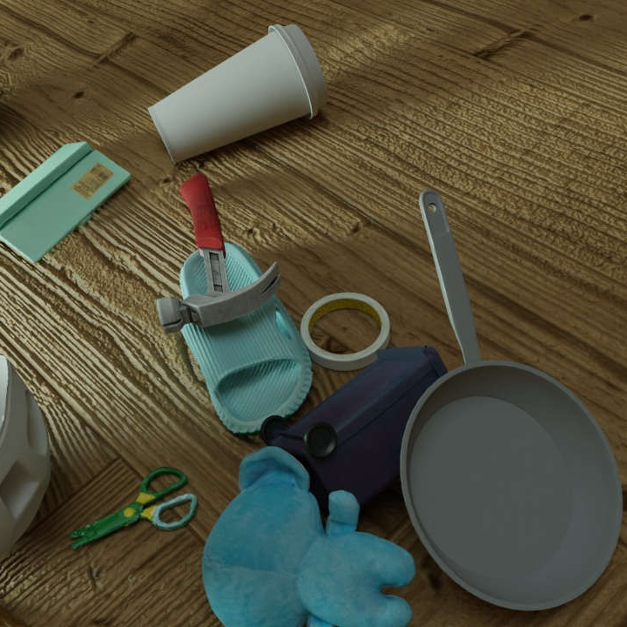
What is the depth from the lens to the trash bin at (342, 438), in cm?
71.7
